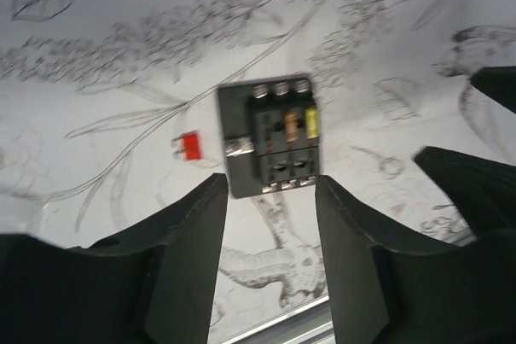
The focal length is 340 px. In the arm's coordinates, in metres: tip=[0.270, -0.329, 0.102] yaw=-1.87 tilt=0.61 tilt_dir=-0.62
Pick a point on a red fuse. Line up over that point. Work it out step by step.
Red fuse: pixel (186, 142)
Spot straight below the gripper: (235, 126)
Gap right in the image ≈ -0.035 m
Gap up in the image ≈ -0.011 m
Image right, in the arm's axes = (cos(yaw), sin(yaw)) = (cos(-1.87), sin(-1.87)) = (-0.295, -0.956)
Image up, in the arm's axes = (-sin(yaw), cos(yaw)) = (0.956, -0.295)
Move = gap right * image right + gap up * image up = -0.035 * (-0.295, -0.956) + (-0.011) * (0.956, -0.295) = (0.000, 0.037) m
Goal = tip + move = (0.270, -0.329) + (0.000, 0.037) = (0.270, -0.292) m
Length of the move = sqrt(0.000^2 + 0.037^2) = 0.037 m
Lined up to begin with (within 0.02 m)? 0.037 >= 0.02, so no
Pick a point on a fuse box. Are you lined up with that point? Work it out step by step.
Fuse box: pixel (269, 121)
Spot straight below the gripper: (235, 126)
Gap right in the image ≈ 0.022 m
Gap up in the image ≈ 0.006 m
Image right, in the arm's axes = (cos(yaw), sin(yaw)) = (cos(-1.87), sin(-1.87)) = (-0.295, -0.956)
Image up, in the arm's axes = (-sin(yaw), cos(yaw)) = (0.956, -0.295)
Move = gap right * image right + gap up * image up = 0.022 * (-0.295, -0.956) + 0.006 * (0.956, -0.295) = (-0.001, -0.023) m
Goal = tip + move = (0.270, -0.329) + (-0.001, -0.023) = (0.269, -0.352) m
Length of the move = sqrt((-0.001)^2 + (-0.023)^2) = 0.023 m
Lined up (within 0.02 m)? 0.023 >= 0.02, so no
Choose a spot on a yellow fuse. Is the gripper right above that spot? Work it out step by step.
Yellow fuse: pixel (311, 124)
Spot straight below the gripper: (235, 126)
Gap right in the image ≈ 0.051 m
Gap up in the image ≈ 0.003 m
Image right, in the arm's axes = (cos(yaw), sin(yaw)) = (cos(-1.87), sin(-1.87)) = (-0.295, -0.956)
Image up, in the arm's axes = (-sin(yaw), cos(yaw)) = (0.956, -0.295)
Move = gap right * image right + gap up * image up = 0.051 * (-0.295, -0.956) + 0.003 * (0.956, -0.295) = (-0.012, -0.050) m
Goal = tip + move = (0.270, -0.329) + (-0.012, -0.050) = (0.258, -0.379) m
Length of the move = sqrt((-0.012)^2 + (-0.050)^2) = 0.051 m
Lined up (within 0.02 m)? 0.051 >= 0.02, so no
